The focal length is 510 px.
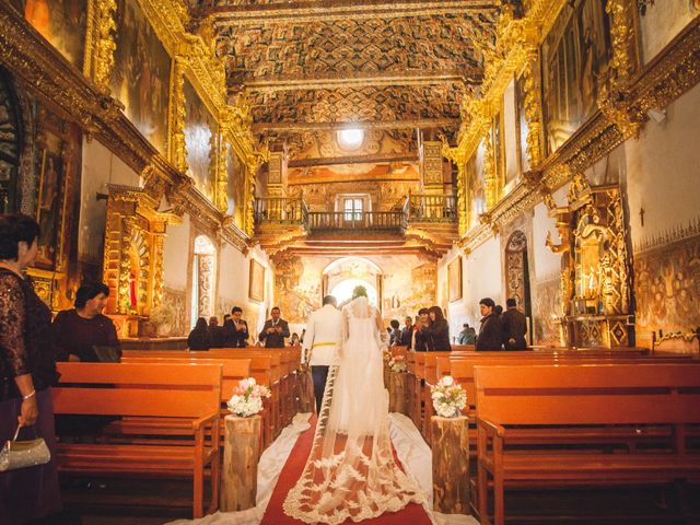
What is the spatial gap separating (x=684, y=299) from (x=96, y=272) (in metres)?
8.76

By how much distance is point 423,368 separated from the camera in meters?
7.27

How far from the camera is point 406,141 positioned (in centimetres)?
2670

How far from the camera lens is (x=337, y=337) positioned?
284 inches

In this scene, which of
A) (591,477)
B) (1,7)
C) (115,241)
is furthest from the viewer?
(115,241)

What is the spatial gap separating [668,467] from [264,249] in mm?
21579

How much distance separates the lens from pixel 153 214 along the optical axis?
387 inches

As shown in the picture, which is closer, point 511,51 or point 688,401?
point 688,401

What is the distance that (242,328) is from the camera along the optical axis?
1160 centimetres

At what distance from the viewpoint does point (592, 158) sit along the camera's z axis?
381 inches

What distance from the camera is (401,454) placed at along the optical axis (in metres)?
5.95

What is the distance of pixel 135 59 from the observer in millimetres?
10508

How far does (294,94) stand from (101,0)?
14439mm

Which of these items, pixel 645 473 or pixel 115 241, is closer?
pixel 645 473

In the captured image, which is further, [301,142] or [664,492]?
[301,142]

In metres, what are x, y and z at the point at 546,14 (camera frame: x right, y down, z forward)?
(4.61, -5.81, 12.05)

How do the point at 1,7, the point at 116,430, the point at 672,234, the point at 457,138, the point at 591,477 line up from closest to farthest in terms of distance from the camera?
the point at 591,477
the point at 116,430
the point at 1,7
the point at 672,234
the point at 457,138

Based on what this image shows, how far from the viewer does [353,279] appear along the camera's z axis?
26.8m

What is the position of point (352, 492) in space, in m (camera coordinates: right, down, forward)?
(0.02, 1.93, 4.30)

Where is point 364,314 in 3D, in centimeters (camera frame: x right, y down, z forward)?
(18, 64, 634)

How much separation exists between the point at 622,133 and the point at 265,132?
18.6 metres

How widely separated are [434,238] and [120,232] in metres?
15.1

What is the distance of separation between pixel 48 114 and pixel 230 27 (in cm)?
1116
